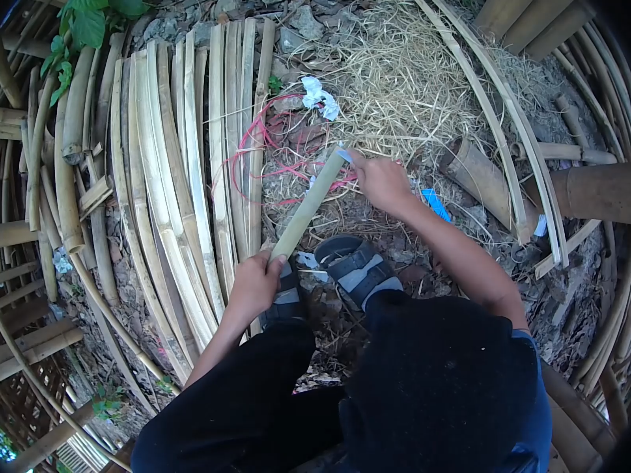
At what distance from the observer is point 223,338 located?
30.4 centimetres

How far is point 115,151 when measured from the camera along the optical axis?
40.8 centimetres

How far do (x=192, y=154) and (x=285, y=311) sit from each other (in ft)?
1.245

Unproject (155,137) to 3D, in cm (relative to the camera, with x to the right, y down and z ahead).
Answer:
(-34.9, -22.3, 41.7)

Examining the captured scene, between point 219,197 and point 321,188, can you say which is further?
point 219,197

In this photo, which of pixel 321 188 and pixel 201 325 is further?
pixel 201 325

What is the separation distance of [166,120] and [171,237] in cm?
26.8

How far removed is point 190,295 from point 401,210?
470 millimetres

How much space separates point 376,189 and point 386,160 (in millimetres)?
57

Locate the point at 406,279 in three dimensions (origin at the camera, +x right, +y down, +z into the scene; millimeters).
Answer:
(204, 94, 509)

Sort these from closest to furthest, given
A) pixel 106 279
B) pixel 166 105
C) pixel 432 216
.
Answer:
1. pixel 432 216
2. pixel 166 105
3. pixel 106 279

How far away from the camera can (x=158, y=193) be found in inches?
17.38

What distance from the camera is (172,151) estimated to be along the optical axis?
43.5 centimetres

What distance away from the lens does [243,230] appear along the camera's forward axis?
500 millimetres

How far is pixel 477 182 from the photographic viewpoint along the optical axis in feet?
1.263

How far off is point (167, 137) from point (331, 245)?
42.5 cm

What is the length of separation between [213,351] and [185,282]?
9.39 inches

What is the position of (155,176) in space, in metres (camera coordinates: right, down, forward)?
(-0.345, -0.134, 0.434)

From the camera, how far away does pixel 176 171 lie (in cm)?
44.4

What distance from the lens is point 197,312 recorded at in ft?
1.622

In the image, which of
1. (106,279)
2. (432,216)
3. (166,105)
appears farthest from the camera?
(106,279)

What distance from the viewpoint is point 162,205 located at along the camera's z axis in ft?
1.470
